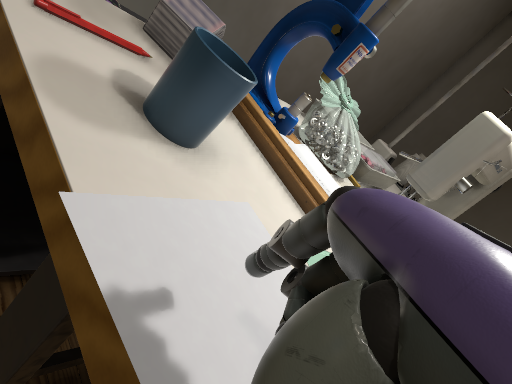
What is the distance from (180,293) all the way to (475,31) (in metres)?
2.778

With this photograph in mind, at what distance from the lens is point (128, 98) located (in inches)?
14.35

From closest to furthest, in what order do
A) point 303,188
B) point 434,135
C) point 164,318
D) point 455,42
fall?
point 164,318 < point 303,188 < point 455,42 < point 434,135

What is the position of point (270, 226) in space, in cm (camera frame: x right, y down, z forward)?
(1.5, 3.5, 38.9)

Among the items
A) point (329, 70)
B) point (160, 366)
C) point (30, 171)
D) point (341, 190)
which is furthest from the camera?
point (329, 70)

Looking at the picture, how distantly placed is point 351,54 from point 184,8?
230 millimetres

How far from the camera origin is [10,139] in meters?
1.124

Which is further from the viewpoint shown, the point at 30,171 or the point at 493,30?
the point at 493,30

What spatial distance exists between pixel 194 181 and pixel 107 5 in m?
0.312

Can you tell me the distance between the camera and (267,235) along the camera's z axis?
1.214ft

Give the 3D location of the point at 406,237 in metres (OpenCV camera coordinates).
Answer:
(0.034, 0.010, 0.086)

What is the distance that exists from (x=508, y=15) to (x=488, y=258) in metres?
3.033

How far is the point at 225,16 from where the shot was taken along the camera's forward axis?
4.500 ft

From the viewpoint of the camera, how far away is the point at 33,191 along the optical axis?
10.22 inches

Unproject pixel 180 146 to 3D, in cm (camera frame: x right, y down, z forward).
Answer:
(-7.3, -4.4, 37.1)

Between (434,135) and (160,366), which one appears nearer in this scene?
(160,366)

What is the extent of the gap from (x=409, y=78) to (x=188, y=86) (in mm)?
2414

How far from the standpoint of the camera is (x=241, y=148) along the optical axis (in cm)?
48.3

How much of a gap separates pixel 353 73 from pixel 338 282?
6.851 ft

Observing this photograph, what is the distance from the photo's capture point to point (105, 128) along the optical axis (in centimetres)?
30.3

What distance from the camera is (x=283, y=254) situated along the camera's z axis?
0.167 metres

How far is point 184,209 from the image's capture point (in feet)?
0.991

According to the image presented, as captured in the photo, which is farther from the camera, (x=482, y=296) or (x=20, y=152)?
(x=20, y=152)
